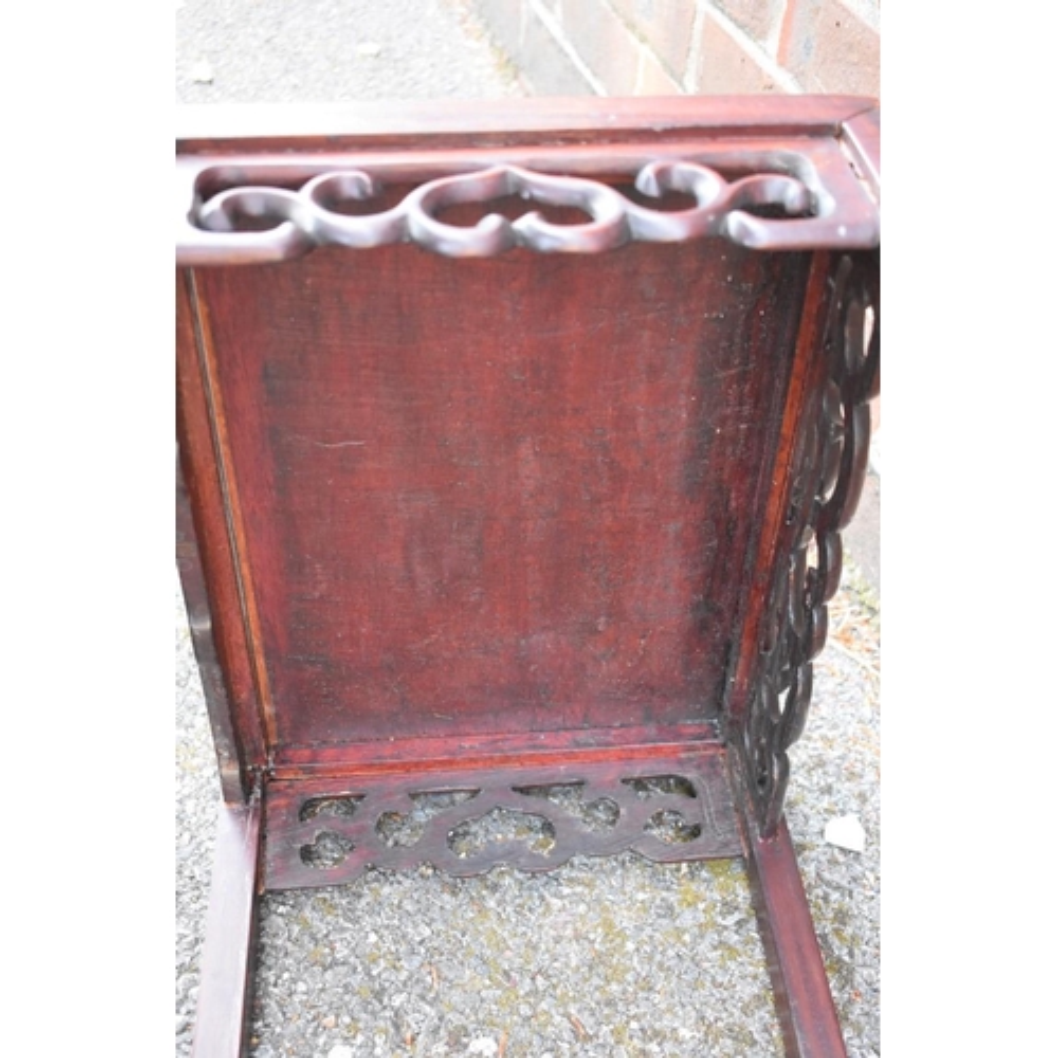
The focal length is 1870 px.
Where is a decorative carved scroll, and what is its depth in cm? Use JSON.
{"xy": [496, 229], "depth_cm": 85.0}
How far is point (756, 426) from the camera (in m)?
1.064
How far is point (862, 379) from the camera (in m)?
0.946
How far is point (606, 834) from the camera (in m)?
1.189
